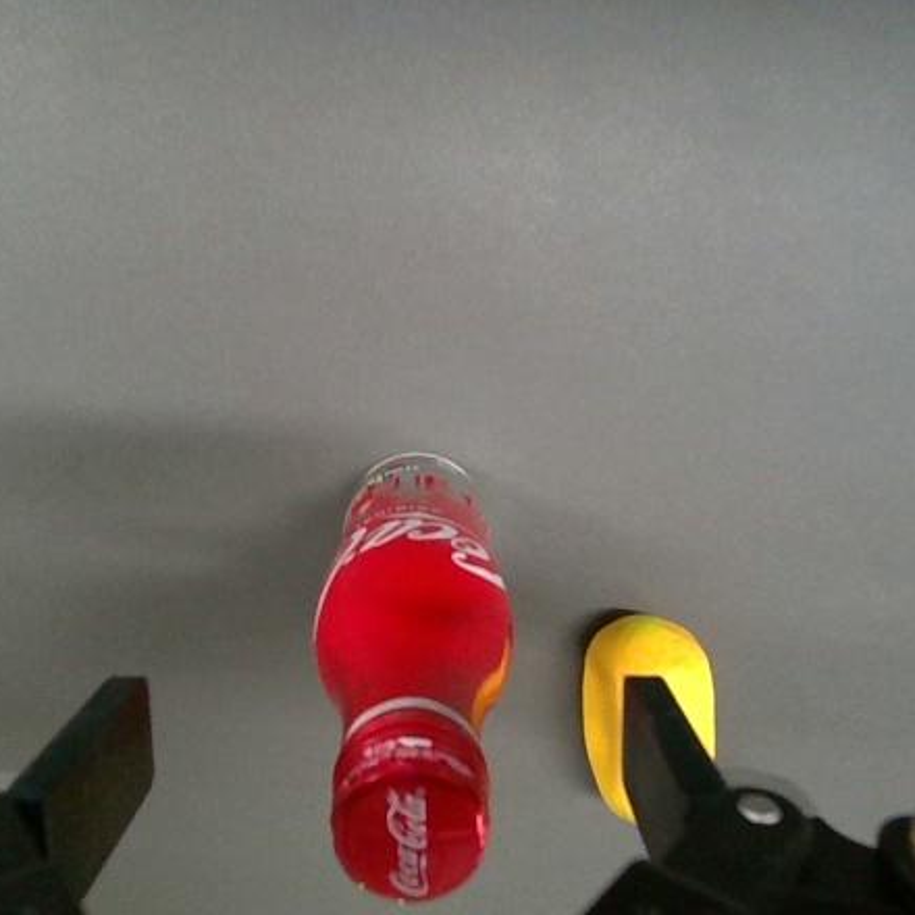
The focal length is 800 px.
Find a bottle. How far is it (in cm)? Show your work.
Pixel: (414, 608)
Endpoints: (321, 676), (506, 676)
Span in pixels = 506 - 321 = 185 px
Actual span: about 4.1 cm
Distance = focal length * actual span / span in pixels = 800 * 4.1 / 185 = 17.7 cm
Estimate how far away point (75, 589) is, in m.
0.309
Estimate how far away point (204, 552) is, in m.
0.308
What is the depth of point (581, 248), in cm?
29.3
